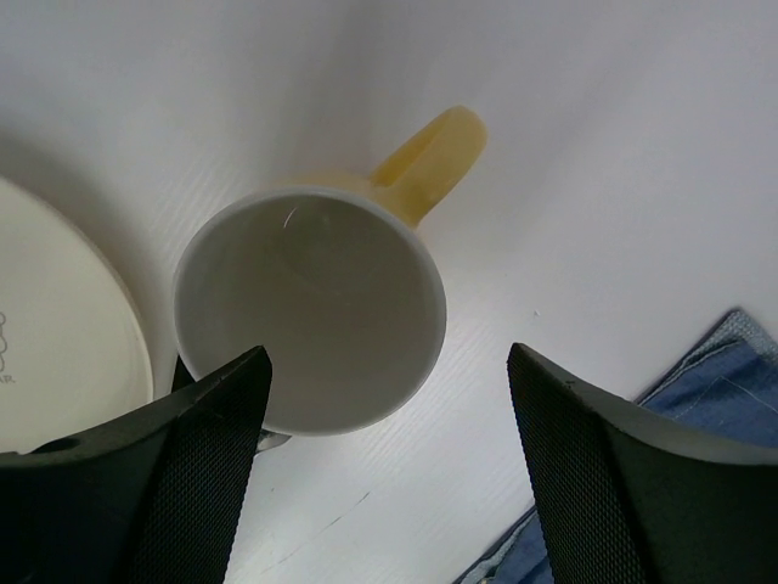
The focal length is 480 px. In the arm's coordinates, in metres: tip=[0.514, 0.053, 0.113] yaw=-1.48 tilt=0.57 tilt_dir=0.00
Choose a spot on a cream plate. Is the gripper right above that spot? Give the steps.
Cream plate: at (74, 355)
Going straight down, the gripper lands at: (379, 275)
Gap right in the image: about -0.158 m
Gap up in the image: about -0.040 m
Image right, in the arm's axes = (cos(yaw), sin(yaw)) = (cos(-1.48), sin(-1.48)) = (0.091, -0.996)
Image up, in the arm's axes = (-sin(yaw), cos(yaw)) = (0.996, 0.091)
Move = gap right * image right + gap up * image up = -0.158 * (0.091, -0.996) + (-0.040) * (0.996, 0.091) = (-0.054, 0.154) m
New position = tip + move = (0.514, 0.053) + (-0.054, 0.154) = (0.460, 0.207) m
Distance to move = sqrt((-0.054)^2 + 0.154^2) = 0.163 m
Lined up (within 0.02 m)? 0.163 >= 0.02, so no
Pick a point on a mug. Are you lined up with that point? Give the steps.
Mug: at (314, 270)
Going straight down, the gripper lands at: (379, 275)
Gap right in the image: about -0.032 m
Gap up in the image: about 0.003 m
Image right, in the arm's axes = (cos(yaw), sin(yaw)) = (cos(-1.48), sin(-1.48)) = (0.091, -0.996)
Image up, in the arm's axes = (-sin(yaw), cos(yaw)) = (0.996, 0.091)
Move = gap right * image right + gap up * image up = -0.032 * (0.091, -0.996) + 0.003 * (0.996, 0.091) = (0.000, 0.032) m
New position = tip + move = (0.514, 0.053) + (0.000, 0.032) = (0.514, 0.085) m
Distance to move = sqrt(0.000^2 + 0.032^2) = 0.032 m
Lined up (within 0.02 m)? 0.032 >= 0.02, so no
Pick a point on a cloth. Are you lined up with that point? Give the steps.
Cloth: at (720, 389)
Going straight down, the gripper lands at: (379, 275)
Gap right in the image: about 0.187 m
Gap up in the image: about -0.069 m
Image right, in the arm's axes = (cos(yaw), sin(yaw)) = (cos(-1.48), sin(-1.48)) = (0.091, -0.996)
Image up, in the arm's axes = (-sin(yaw), cos(yaw)) = (0.996, 0.091)
Move = gap right * image right + gap up * image up = 0.187 * (0.091, -0.996) + (-0.069) * (0.996, 0.091) = (-0.052, -0.193) m
New position = tip + move = (0.514, 0.053) + (-0.052, -0.193) = (0.462, -0.140) m
Distance to move = sqrt((-0.052)^2 + (-0.193)^2) = 0.200 m
Lined up (within 0.02 m)? 0.200 >= 0.02, so no
